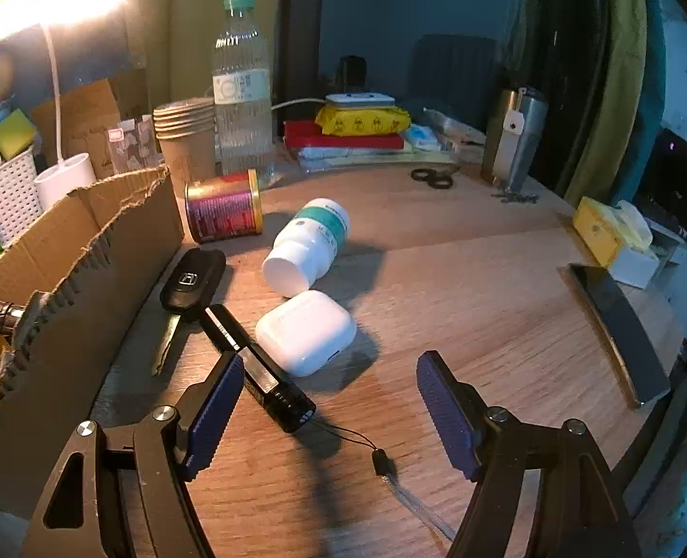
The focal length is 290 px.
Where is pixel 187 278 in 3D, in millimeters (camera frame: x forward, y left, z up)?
(183, 108, 0)

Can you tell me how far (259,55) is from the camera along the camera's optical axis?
226 mm

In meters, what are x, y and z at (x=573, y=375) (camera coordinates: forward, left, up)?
(0.156, -0.167, -0.070)

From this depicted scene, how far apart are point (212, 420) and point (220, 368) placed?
2.1 centimetres

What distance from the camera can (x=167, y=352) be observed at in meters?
0.150

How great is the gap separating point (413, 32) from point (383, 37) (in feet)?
0.294

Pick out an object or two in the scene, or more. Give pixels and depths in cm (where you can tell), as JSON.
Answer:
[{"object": "black car key", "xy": [191, 281], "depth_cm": 18.1}, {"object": "steel flask", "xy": [516, 140], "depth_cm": 31.7}, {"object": "black flashlight", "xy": [258, 370], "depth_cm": 13.8}, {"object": "white pill bottle", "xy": [311, 245], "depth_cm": 18.6}, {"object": "red can", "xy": [225, 205], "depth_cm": 21.4}, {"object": "box wall", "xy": [76, 298]}]

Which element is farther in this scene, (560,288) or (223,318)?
(560,288)

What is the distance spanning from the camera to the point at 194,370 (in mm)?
149

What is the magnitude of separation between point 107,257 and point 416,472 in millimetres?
200

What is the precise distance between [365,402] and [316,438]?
0.032 metres

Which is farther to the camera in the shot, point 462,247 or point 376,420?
point 462,247

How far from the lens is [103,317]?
0.416 ft

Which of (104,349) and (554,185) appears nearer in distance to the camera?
(104,349)

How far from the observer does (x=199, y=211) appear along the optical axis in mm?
209

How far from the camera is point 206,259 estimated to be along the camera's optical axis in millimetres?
201

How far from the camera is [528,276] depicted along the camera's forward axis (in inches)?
9.22

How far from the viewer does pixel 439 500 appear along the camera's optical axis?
10.6 cm
